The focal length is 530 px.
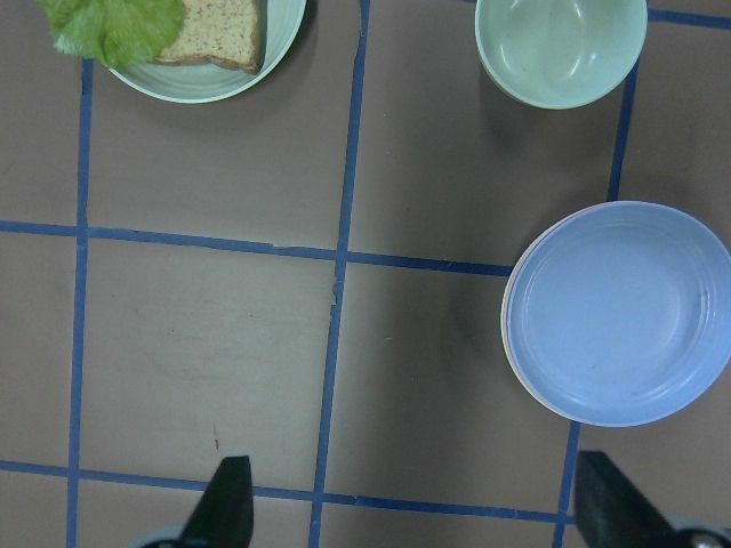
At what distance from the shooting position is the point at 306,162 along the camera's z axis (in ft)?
1.589

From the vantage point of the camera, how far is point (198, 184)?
0.487 meters

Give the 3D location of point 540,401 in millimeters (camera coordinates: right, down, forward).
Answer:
(155, 117, 480)

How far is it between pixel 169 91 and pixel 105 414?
31.3 centimetres

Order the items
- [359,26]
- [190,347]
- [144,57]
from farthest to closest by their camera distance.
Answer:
[190,347]
[359,26]
[144,57]

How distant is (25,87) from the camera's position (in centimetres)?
47.7

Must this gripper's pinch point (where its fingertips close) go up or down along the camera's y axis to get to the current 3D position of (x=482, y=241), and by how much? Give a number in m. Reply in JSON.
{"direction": "up", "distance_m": 0.088}

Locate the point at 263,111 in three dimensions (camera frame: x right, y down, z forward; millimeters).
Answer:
(-97, -147, 479)

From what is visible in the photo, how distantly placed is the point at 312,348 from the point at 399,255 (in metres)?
0.122

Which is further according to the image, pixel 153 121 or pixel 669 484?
pixel 669 484

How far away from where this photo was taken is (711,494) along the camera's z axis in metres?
0.523

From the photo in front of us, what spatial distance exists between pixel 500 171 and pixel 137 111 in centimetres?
33.5

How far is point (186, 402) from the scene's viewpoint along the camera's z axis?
512 millimetres

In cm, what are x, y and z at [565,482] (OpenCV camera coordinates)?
(19.3, 20.7, 52.2)

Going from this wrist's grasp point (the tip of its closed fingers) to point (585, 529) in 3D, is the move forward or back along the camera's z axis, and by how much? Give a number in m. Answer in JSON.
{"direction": "back", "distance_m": 0.020}

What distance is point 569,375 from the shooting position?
498mm

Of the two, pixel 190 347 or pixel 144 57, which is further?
pixel 190 347

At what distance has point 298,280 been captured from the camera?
0.498 m

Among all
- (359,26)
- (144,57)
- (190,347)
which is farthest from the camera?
(190,347)

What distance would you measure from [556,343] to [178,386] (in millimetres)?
363

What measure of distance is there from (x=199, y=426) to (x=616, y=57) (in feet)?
1.652

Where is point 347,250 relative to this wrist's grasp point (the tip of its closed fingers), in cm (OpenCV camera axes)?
(-3.3, -8.0, 33.4)

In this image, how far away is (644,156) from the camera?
483 mm

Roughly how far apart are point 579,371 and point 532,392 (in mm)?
57

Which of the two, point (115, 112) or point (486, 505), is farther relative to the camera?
point (486, 505)

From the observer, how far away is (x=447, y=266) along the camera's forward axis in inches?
19.54

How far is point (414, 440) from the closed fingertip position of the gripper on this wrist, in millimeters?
372
